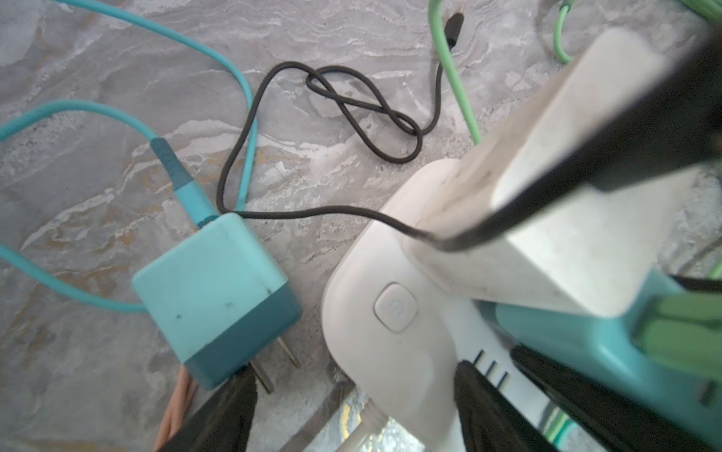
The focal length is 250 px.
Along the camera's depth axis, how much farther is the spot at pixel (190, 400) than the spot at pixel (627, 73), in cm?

5.9 centimeters.

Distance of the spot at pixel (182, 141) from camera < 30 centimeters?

Yes.

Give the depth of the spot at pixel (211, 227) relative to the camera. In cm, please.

8.9 centimeters.

